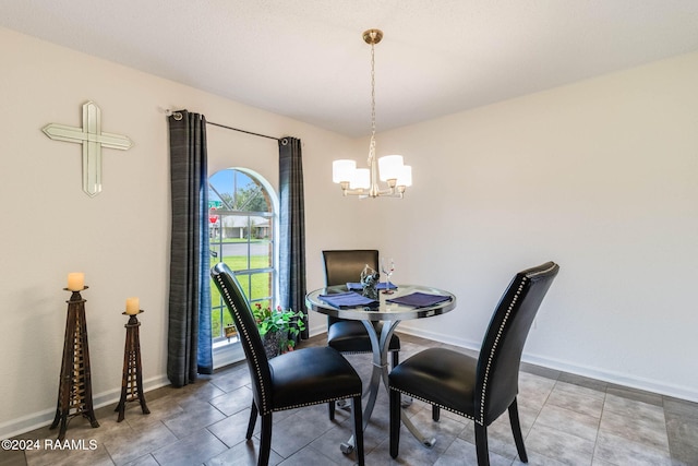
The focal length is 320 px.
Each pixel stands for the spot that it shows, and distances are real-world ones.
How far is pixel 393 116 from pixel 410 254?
5.23ft

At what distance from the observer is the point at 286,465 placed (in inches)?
67.9

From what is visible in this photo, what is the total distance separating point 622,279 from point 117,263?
394 centimetres

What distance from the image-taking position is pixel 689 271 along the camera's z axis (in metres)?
2.39

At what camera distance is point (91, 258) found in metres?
2.30

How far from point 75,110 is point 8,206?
75cm

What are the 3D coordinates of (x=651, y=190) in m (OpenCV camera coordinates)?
(2.34, -0.33, 2.51)

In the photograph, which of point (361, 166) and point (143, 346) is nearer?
point (143, 346)

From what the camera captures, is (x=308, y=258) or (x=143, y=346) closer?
(x=143, y=346)

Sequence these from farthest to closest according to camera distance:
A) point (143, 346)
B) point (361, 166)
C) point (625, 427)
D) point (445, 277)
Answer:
1. point (361, 166)
2. point (445, 277)
3. point (143, 346)
4. point (625, 427)

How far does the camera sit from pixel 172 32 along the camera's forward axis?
203 centimetres

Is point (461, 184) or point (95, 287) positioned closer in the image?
point (95, 287)

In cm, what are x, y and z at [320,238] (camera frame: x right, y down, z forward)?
(-35, 7, 388)

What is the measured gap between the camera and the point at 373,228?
4.24 metres

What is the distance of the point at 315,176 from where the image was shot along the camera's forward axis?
3.85 m

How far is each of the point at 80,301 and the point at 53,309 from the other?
12.3 inches

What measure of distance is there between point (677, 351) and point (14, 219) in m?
4.65

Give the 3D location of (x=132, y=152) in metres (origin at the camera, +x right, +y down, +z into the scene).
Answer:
(-1.65, -0.62, 2.48)

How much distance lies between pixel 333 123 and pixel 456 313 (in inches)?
99.9

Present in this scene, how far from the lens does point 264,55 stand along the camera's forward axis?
90.7 inches

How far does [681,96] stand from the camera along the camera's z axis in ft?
7.82

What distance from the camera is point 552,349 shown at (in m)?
2.95

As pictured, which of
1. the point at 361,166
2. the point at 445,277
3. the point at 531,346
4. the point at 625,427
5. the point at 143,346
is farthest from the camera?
the point at 361,166
